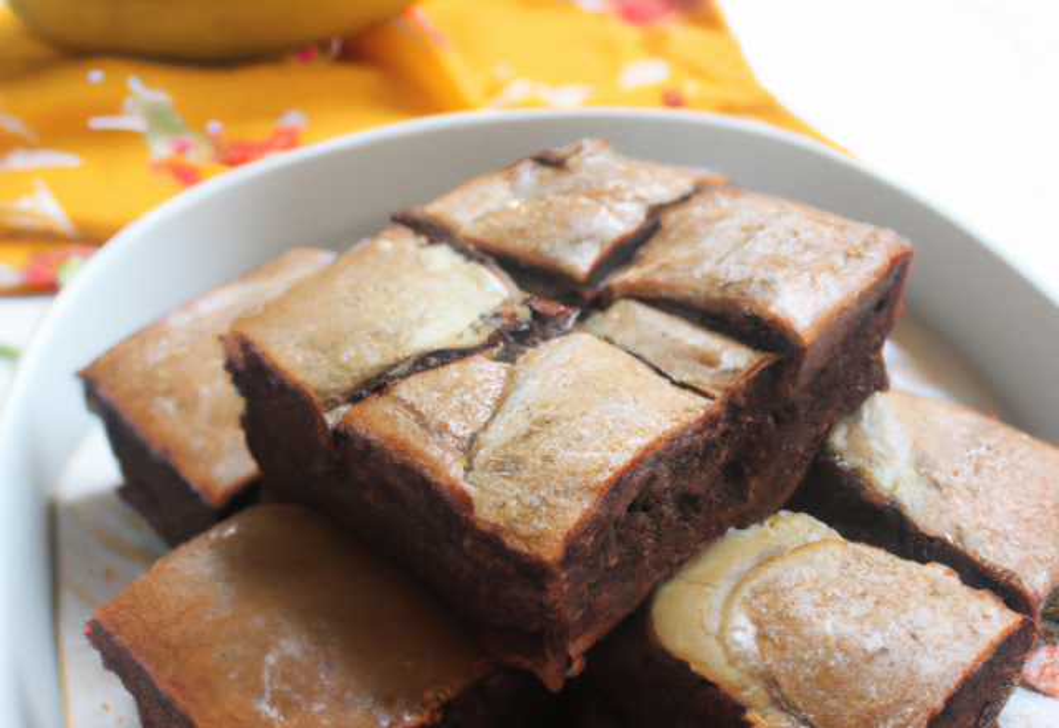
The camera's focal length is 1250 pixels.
Teleop here, how wide is the brownie square seen at [548, 429] so I can set the jaws? A rough figure will do. 7 centimetres
